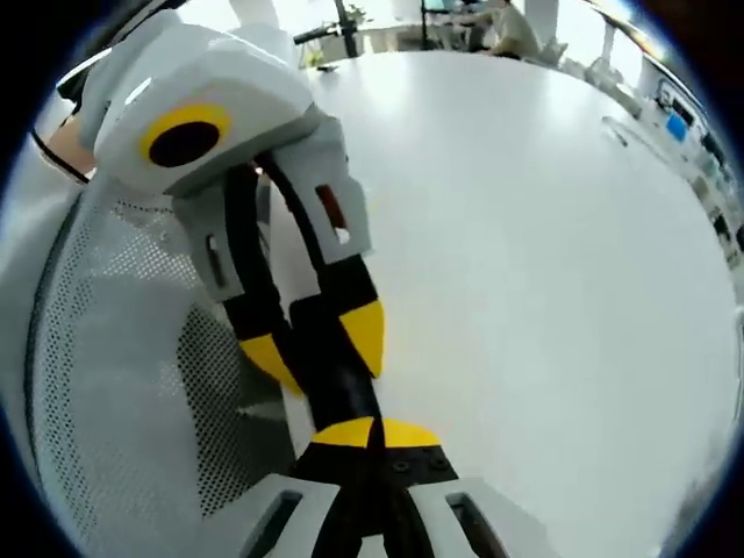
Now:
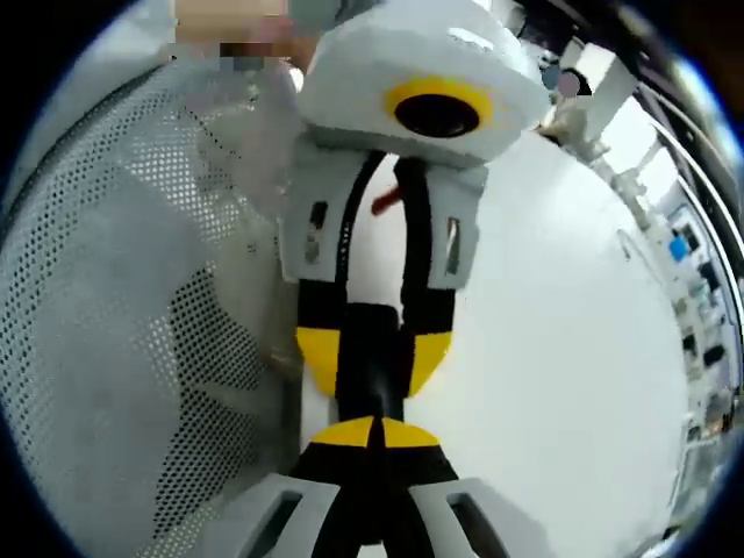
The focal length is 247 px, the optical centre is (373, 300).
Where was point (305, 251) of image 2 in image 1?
[214, 278]
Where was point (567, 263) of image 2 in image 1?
[562, 171]
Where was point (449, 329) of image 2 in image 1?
[375, 298]
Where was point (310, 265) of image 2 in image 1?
[223, 287]
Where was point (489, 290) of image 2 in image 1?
[465, 230]
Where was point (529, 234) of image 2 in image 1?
[505, 154]
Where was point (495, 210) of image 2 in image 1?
[457, 143]
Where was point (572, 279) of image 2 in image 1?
[573, 188]
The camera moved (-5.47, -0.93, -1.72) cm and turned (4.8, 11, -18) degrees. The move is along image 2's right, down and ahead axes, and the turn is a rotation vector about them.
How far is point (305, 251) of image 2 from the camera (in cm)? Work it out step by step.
In image 1: (214, 278)
Lens distortion: too large to triangulate
Depth ≈ 9.9 cm
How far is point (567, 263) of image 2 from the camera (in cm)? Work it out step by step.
In image 1: (562, 171)
Lens distortion: too large to triangulate
Depth ≈ 23.7 cm
